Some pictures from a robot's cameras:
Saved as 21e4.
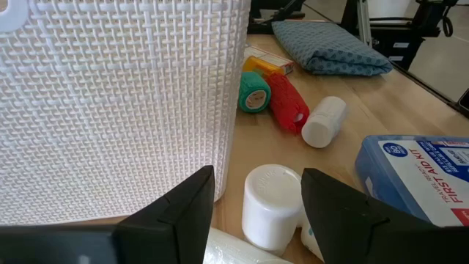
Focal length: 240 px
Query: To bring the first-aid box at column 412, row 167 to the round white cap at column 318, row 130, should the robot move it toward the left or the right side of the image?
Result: left
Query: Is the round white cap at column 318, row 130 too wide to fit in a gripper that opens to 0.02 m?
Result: yep
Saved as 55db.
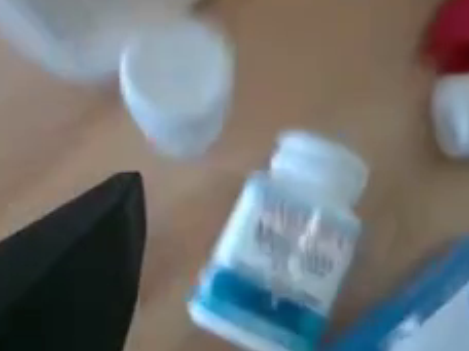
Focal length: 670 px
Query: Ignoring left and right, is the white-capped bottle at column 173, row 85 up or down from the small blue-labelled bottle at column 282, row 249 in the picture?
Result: up
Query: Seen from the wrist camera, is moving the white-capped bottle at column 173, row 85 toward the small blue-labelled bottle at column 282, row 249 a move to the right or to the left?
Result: right
